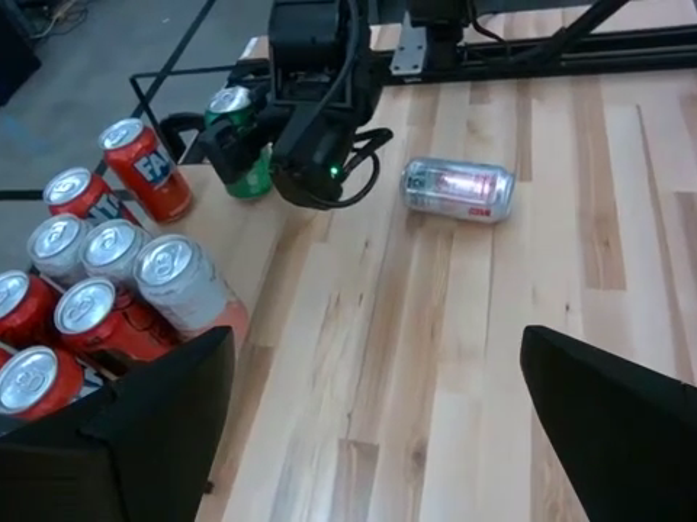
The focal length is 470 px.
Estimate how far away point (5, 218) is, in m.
2.12
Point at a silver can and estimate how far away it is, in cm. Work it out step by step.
Pixel: (58, 237)
Edge pixels: (54, 282), (62, 216)
Apparent span = sqrt((62 - 54)^2 + (282 - 216)^2) = 66 px
True span ≈ 6.7 cm
Distance from the camera = focal length * true span / apparent span = 470 * 6.7 / 66 = 47.7 cm
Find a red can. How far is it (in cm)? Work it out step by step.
Pixel: (138, 160)
Edge pixels: (115, 125), (177, 218)
Apparent span = sqrt((177 - 115)^2 + (218 - 125)^2) = 112 px
True span ≈ 12.9 cm
Distance from the camera = focal length * true span / apparent span = 470 * 12.9 / 112 = 54.1 cm
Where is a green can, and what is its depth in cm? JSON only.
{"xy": [230, 102], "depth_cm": 53.6}
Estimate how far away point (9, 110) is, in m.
2.70
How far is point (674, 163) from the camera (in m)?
0.55
